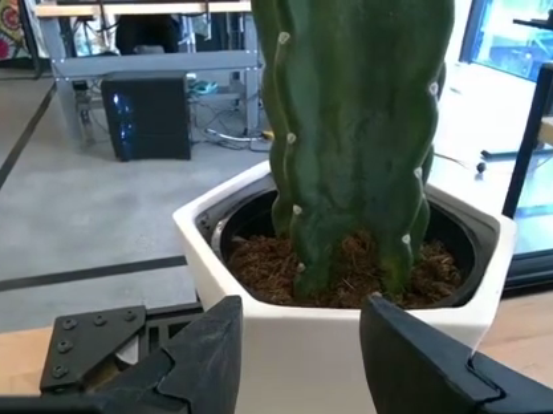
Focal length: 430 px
(1) According to the camera on the gripper, do we move up or down to point at the green cactus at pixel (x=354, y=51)?
Solution: Looks like up.
(2) In the left-right direction, how far is the green cactus from the fingers?
Solution: From here, 0.6 inches right.
